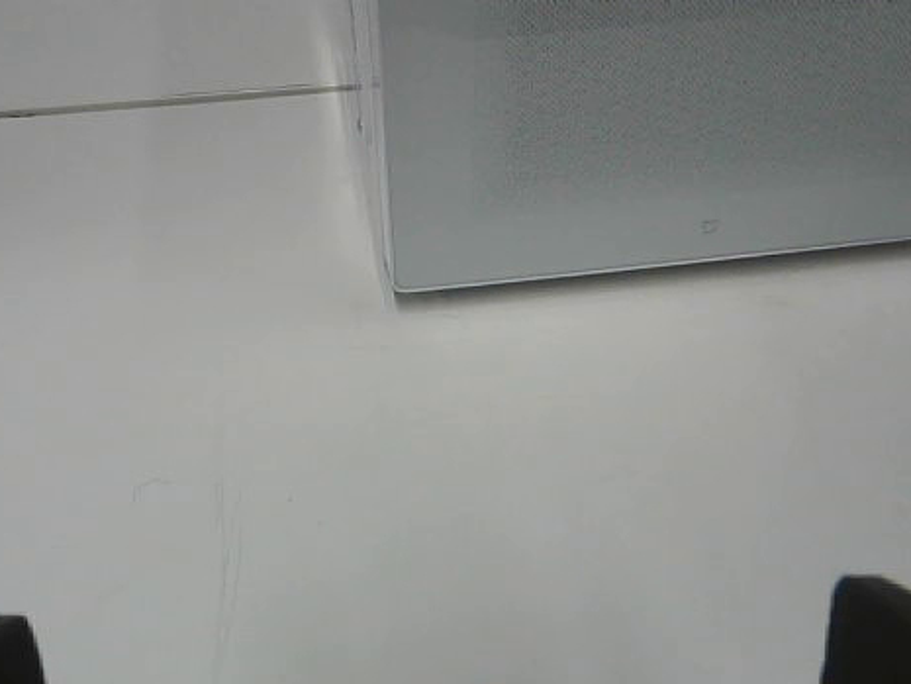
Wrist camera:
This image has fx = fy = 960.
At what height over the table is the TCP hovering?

~24.8 cm.

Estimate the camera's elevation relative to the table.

~36.0 cm.

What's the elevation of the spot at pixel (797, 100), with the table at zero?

~11.4 cm.

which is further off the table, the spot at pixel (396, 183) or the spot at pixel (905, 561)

The spot at pixel (396, 183).

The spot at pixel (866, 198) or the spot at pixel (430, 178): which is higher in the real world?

The spot at pixel (430, 178).

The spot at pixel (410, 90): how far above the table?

~13.8 cm.

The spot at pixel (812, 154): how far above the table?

~8.2 cm.

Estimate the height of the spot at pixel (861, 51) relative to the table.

~13.7 cm.

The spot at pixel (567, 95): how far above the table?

~12.8 cm.

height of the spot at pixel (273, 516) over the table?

~0.0 cm.

